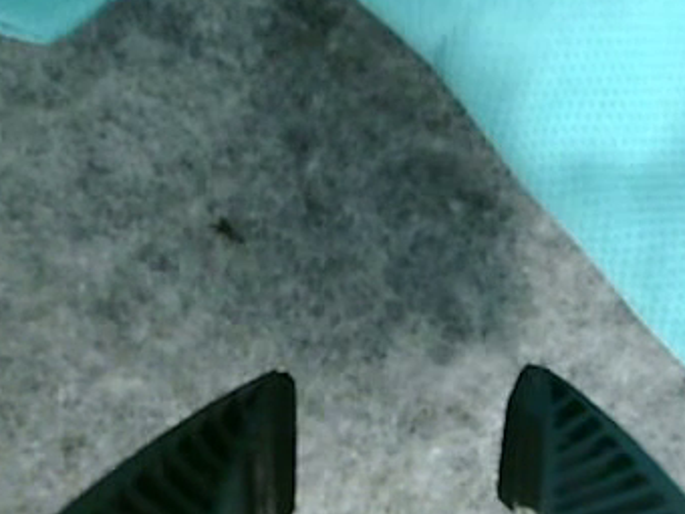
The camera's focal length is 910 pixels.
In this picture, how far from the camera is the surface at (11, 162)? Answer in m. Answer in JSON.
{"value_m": 0.138}

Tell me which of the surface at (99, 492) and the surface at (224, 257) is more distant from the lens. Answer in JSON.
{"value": "surface at (224, 257)"}

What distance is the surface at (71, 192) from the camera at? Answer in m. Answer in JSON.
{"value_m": 0.139}

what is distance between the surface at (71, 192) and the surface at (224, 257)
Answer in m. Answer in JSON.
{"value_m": 0.025}

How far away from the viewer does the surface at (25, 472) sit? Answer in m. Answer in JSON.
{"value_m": 0.141}

